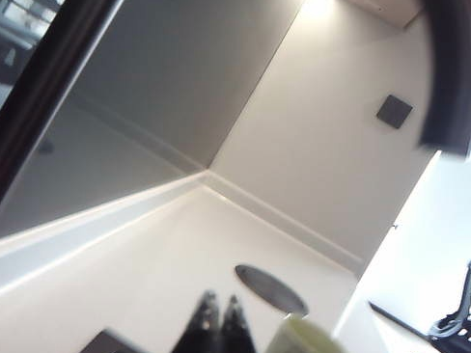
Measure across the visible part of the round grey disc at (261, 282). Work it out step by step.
Physical span ~ 16.2 cm
Endpoints: (237, 265), (305, 314)
Apparent span = sqrt((305 - 237)**2 + (314 - 265)**2) = 84 px
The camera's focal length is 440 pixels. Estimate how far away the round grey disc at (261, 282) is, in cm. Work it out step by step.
Distance = focal length * physical span / apparent span = 440 * 16.2 / 84 = 84.9 cm
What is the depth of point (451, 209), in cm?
380.5
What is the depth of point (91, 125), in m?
0.517
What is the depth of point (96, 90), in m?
0.484
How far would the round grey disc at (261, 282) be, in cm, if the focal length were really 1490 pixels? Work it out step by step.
Distance = focal length * physical span / apparent span = 1490 * 16.2 / 84 = 287.4 cm
